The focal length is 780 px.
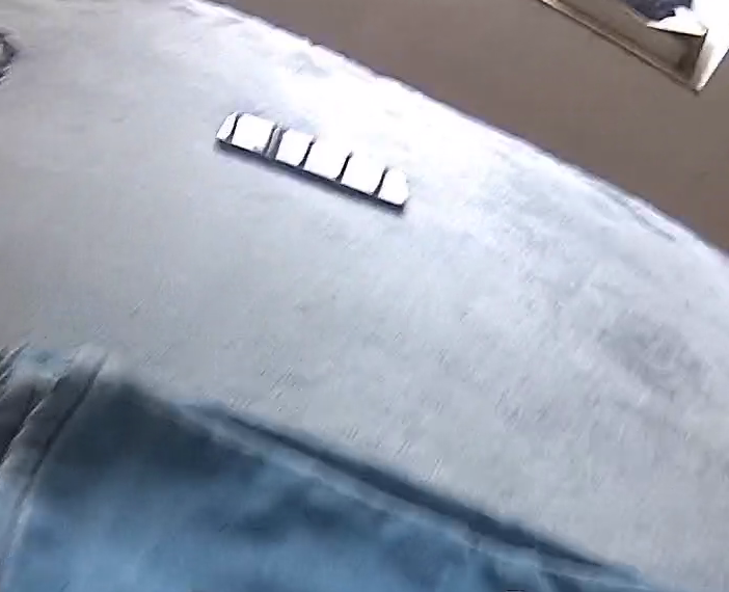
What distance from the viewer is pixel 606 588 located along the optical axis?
34.3 cm

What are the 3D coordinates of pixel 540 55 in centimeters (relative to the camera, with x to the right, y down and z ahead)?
(36.1, -51.1, 155.5)

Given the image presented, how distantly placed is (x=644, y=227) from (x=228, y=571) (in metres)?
0.78

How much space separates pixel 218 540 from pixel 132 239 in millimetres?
228

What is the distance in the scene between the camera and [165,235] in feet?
1.51

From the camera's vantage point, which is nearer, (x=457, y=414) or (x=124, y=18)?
(x=457, y=414)

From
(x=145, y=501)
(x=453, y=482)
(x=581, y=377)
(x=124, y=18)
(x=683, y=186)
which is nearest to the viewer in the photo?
(x=145, y=501)

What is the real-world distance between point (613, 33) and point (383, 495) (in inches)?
59.32

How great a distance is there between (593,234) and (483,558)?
542mm

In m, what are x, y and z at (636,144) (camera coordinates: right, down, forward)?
(0.583, -0.343, 1.609)

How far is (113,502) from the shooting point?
26.3cm

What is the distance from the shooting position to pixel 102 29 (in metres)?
0.71

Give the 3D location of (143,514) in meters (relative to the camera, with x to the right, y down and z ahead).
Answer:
(-0.080, 0.077, 0.265)

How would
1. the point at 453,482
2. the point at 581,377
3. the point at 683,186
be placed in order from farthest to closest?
the point at 683,186
the point at 581,377
the point at 453,482

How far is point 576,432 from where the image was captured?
1.560ft

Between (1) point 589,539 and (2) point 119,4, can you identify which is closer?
(1) point 589,539

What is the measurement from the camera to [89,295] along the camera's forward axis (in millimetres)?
389

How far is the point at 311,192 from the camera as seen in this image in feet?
1.91

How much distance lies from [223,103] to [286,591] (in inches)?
19.37

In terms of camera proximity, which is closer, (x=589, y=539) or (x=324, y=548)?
(x=324, y=548)

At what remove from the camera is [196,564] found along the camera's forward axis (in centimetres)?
25.9

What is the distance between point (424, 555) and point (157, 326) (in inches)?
7.13

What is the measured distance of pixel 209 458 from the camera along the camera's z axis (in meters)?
0.29
